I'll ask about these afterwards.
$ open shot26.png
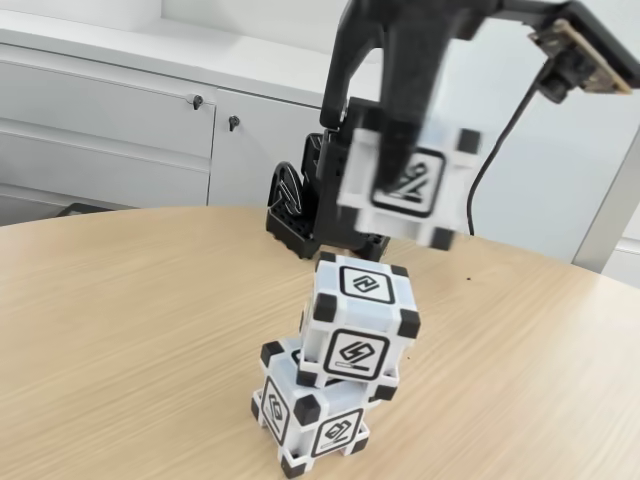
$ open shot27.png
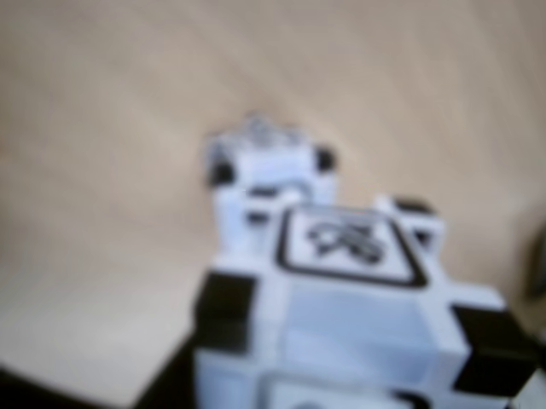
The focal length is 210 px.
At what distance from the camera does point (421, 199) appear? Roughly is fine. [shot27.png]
The distance from the camera to point (421, 199) is 18 centimeters.
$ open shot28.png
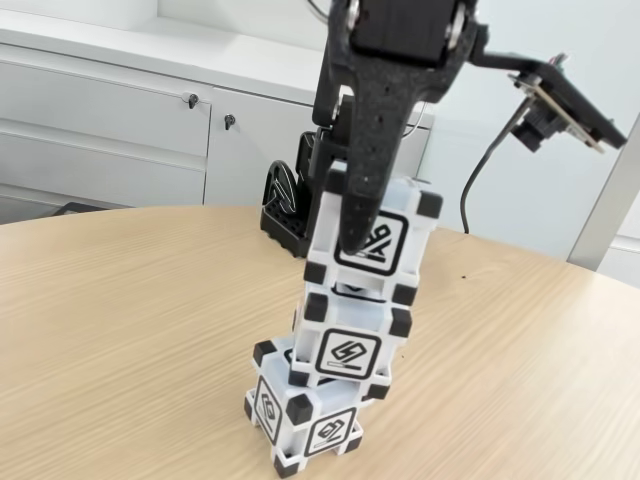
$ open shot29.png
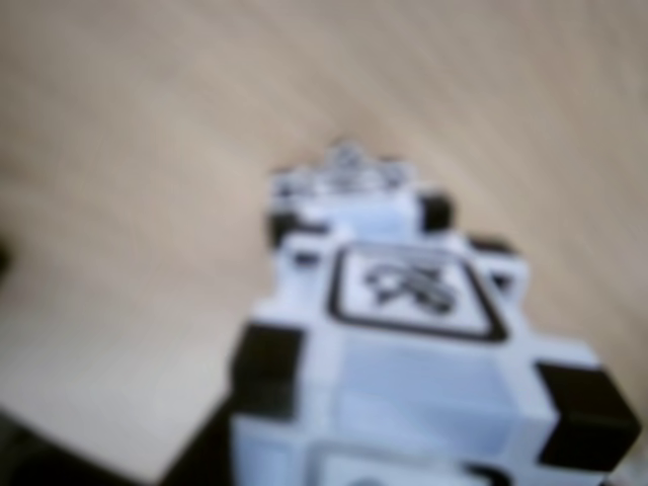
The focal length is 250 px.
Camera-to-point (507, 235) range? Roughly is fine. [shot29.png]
The z-distance from the camera to point (507, 235) is 17 centimeters.
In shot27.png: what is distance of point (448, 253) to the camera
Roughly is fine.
The camera is separated from point (448, 253) by 19 centimeters.
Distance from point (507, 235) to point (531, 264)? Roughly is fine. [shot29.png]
The distance from point (531, 264) to point (507, 235) is 3 centimeters.
